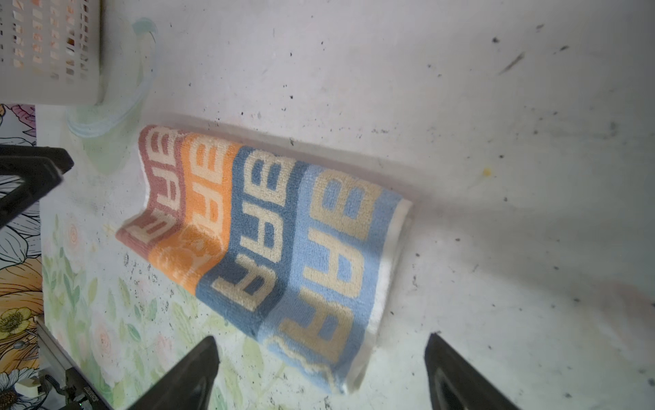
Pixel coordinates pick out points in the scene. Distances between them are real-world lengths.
Question: Length of the straight line joining the point at <293, 13> and the point at <563, 21>?
Answer: Just about 15.5 centimetres.

Question: How far off is the point at <563, 21> from whoever took this picture?
Answer: It's roughly 10.4 centimetres from the lens.

Question: which of the point at <127, 385> and the point at <299, 303> does the camera see from farther away
Answer: The point at <127, 385> is farther.

Question: Camera-wise, the point at <528, 89> or the point at <293, 13>, which is closer?
Answer: The point at <528, 89>, I think.

Question: Please tell me the depth of the point at <226, 84> as seen from the camera.
Answer: Looks like 20.4 centimetres.

Question: Give the depth of the point at <271, 320> relative to the camera.
Answer: It's 15.7 centimetres away.

Question: The point at <127, 385> is how far from the point at <226, 84>?
Answer: I get 42.0 centimetres.

